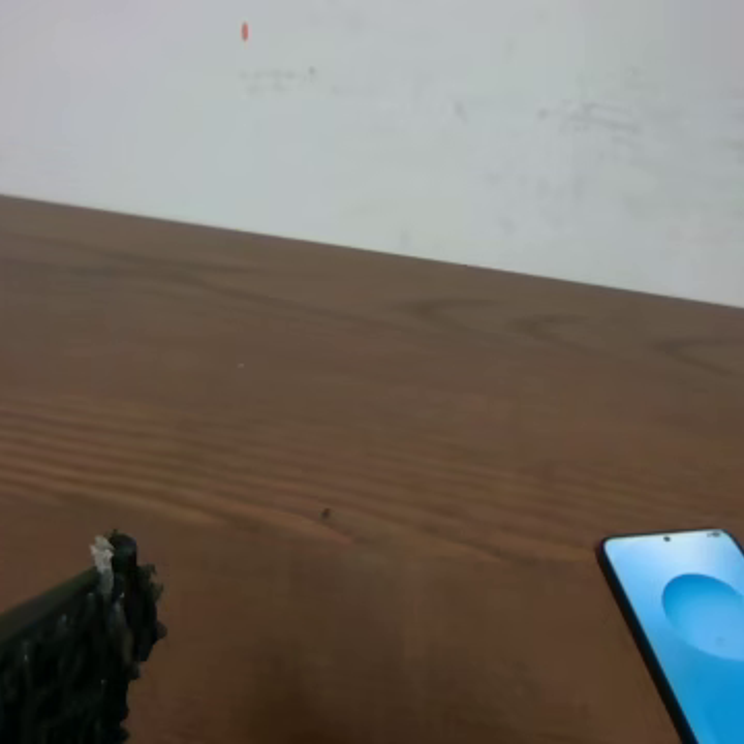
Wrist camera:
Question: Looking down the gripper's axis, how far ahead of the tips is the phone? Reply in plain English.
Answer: Close to 15.6 centimeters.

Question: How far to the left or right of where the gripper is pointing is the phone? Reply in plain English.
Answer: 10.4 centimeters right to line up with the phone.

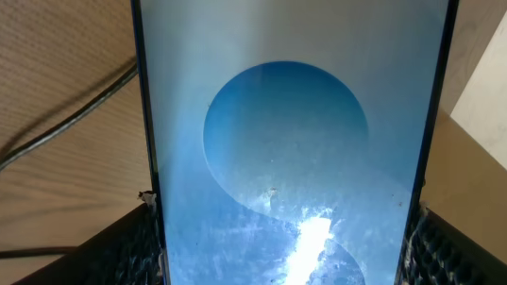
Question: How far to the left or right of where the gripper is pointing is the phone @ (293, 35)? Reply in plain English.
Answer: 0.2 centimeters right to line up with the phone.

